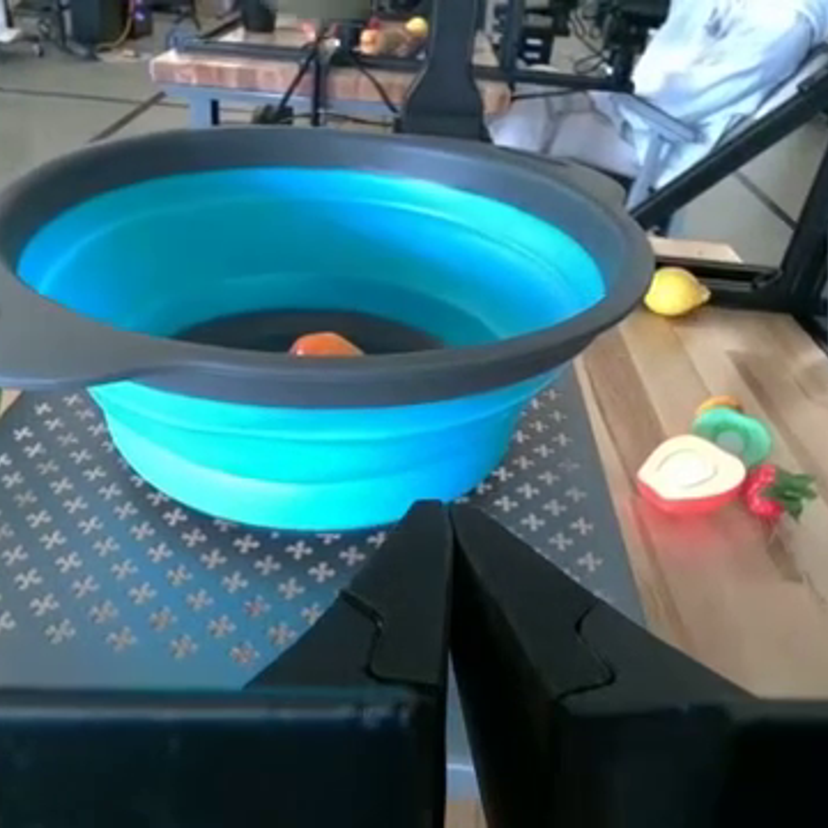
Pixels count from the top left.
Query: Turning the photo upside down by spinning it 180 degrees, on which side would the blue bowl at (x=210, y=263) appear, right or left?
Result: right
Query: Suppose the fruit at (x=688, y=479) gets nudged to the right in the picture; would it end up more centred?
Result: no
Query: For a person standing where the camera is and facing the same way, which hand, left or right, is farther from the fruit at (x=688, y=479)?
Result: left
